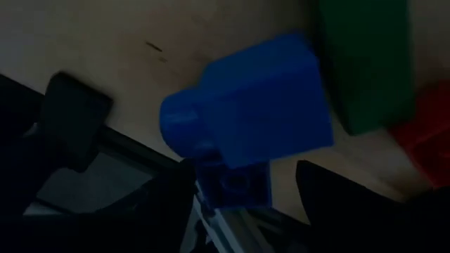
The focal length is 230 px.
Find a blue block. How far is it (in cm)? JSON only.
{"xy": [247, 119], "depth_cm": 7.0}
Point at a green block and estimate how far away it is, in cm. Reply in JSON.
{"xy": [365, 63], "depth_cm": 7.3}
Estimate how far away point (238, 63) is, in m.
0.077
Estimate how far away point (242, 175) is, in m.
0.099
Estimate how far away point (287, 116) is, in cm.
6.7
